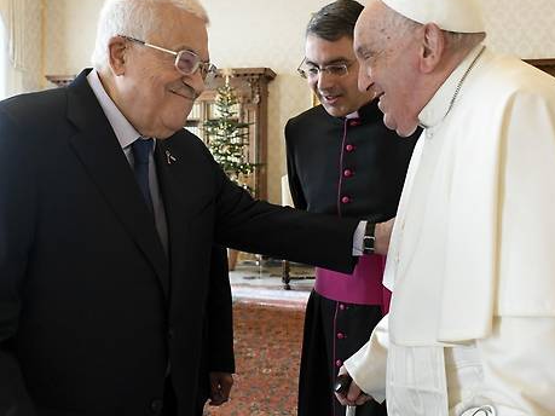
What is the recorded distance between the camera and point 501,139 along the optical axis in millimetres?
1258

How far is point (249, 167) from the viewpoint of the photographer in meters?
9.80

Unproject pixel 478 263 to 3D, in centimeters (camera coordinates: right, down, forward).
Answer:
(39, 11, 124)

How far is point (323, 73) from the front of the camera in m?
2.30

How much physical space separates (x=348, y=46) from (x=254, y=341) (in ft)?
14.6

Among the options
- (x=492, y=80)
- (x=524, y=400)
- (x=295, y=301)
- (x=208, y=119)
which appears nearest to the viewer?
(x=524, y=400)

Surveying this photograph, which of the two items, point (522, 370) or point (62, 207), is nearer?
point (522, 370)

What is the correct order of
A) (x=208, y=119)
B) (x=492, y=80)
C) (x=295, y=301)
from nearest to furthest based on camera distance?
1. (x=492, y=80)
2. (x=295, y=301)
3. (x=208, y=119)

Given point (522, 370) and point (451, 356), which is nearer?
point (522, 370)

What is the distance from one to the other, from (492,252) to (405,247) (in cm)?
34

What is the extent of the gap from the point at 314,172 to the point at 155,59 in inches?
38.9

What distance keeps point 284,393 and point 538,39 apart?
7451mm

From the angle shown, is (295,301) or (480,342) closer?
(480,342)

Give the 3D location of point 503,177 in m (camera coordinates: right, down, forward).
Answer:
(0.44, -0.06, 1.25)

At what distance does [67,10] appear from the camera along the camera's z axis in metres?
11.7

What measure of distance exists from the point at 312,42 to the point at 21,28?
403 inches

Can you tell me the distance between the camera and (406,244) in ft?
5.07

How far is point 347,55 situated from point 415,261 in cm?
102

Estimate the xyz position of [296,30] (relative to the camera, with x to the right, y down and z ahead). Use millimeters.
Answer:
(323, -2942, 10595)

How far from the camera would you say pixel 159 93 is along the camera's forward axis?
1804 mm

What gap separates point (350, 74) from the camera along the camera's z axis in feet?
7.54

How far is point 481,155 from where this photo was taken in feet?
4.20

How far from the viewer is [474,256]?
49.5 inches
